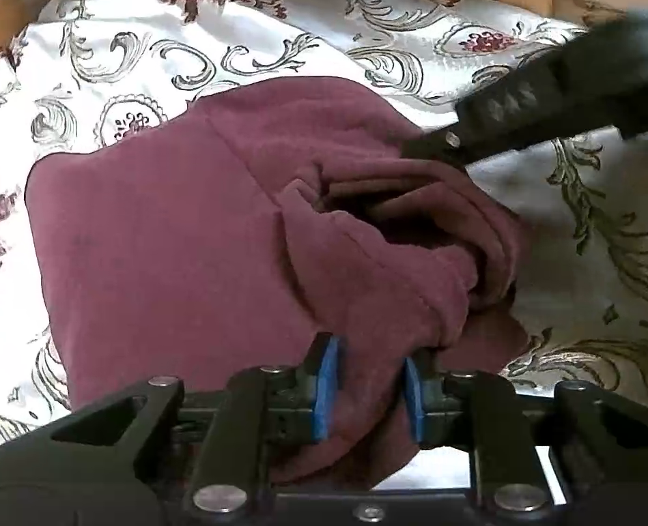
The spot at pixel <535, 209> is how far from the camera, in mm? 246 millimeters
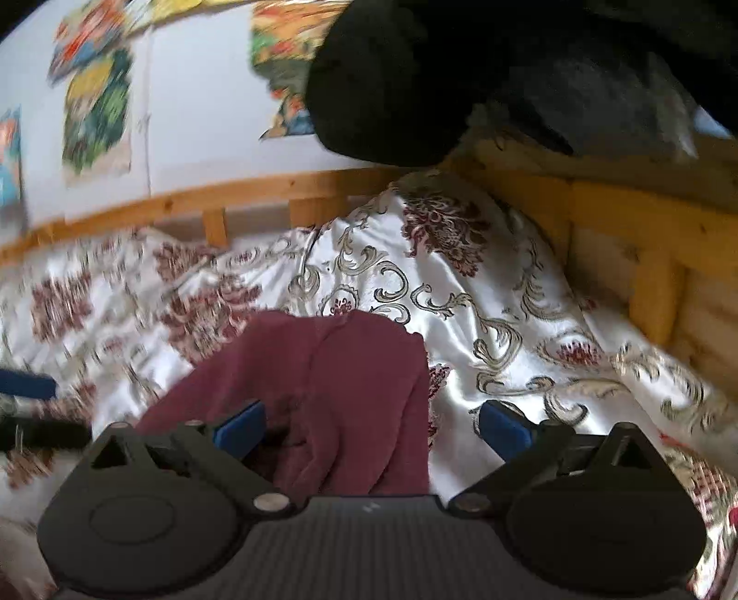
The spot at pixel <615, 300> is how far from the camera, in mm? 299 millimeters
